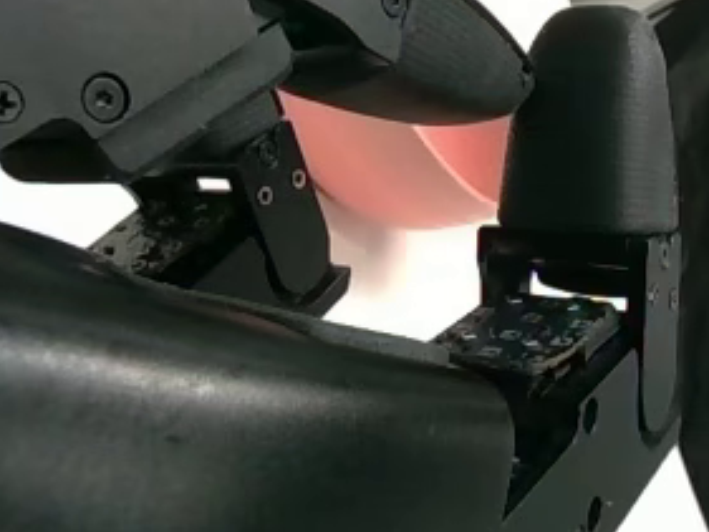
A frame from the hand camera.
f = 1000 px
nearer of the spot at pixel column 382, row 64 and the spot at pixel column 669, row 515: The spot at pixel column 382, row 64
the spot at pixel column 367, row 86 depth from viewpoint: 109 millimeters
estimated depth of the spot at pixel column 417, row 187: 335 millimeters
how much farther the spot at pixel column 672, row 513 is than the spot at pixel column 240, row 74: 423 millimeters
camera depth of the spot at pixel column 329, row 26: 99 millimeters
